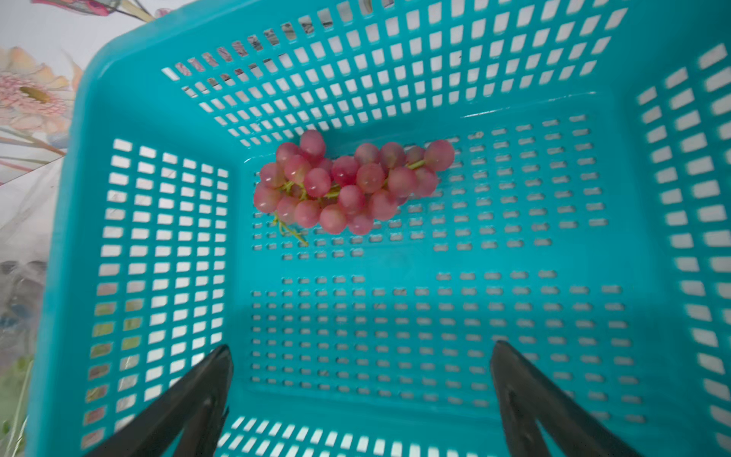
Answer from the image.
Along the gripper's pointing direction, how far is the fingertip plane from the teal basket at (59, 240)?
Approx. 5.6 cm.
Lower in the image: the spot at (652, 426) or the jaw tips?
The spot at (652, 426) is lower in the image.
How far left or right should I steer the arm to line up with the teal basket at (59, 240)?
Something like 16.4 cm to the left.
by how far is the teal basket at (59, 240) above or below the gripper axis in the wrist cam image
1.6 cm up relative to the gripper axis.
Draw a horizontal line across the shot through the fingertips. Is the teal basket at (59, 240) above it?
Yes.
